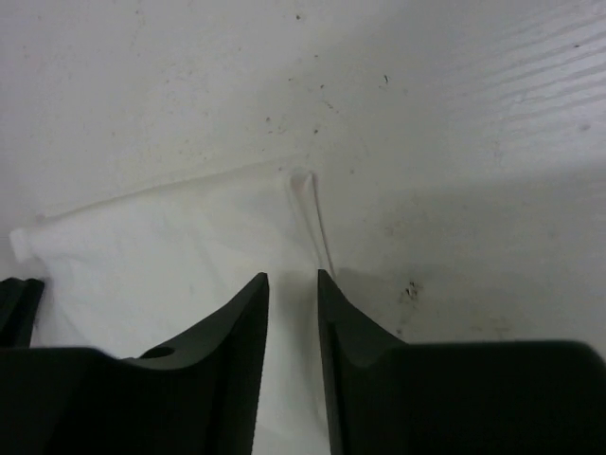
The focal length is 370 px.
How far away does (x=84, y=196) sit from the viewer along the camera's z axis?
0.29m

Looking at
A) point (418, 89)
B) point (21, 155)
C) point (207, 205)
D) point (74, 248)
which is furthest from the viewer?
point (21, 155)

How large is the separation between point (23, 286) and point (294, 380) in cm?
26.9

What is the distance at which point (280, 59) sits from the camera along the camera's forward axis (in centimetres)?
16.0

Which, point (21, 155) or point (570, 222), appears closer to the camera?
point (570, 222)

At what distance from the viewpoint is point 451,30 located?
0.12m

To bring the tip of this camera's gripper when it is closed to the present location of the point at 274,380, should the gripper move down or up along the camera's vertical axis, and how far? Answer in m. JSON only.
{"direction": "down", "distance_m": 0.060}

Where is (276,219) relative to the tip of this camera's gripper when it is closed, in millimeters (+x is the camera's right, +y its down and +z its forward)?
(-9, -25, 27)

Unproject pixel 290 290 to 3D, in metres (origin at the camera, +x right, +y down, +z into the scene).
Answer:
(-0.007, 0.029, 0.179)

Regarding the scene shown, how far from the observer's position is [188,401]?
54 millimetres

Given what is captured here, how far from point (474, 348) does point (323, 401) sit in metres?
0.16

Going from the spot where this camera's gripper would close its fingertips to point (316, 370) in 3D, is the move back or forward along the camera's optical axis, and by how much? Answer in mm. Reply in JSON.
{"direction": "forward", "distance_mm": 28}

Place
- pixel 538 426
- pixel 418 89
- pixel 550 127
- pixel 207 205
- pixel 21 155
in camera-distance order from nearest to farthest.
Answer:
pixel 538 426, pixel 550 127, pixel 418 89, pixel 207 205, pixel 21 155

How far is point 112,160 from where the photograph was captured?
25.5cm

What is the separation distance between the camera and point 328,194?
0.516ft

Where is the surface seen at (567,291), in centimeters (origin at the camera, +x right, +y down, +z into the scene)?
(8.1, 1.9, 11.3)

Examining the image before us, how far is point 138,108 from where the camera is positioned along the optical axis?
0.23m

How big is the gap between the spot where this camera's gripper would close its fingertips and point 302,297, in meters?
0.03

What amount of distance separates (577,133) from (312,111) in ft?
0.30

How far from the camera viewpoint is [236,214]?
192mm

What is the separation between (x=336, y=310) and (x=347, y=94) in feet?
0.29

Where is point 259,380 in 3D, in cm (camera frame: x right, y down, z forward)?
(-1.5, 5.0, 12.4)

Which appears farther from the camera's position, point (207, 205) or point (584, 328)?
point (207, 205)

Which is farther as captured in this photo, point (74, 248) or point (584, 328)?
point (74, 248)

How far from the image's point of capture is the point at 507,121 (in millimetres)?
115

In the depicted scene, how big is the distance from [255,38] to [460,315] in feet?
0.47

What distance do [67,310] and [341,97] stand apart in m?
0.33
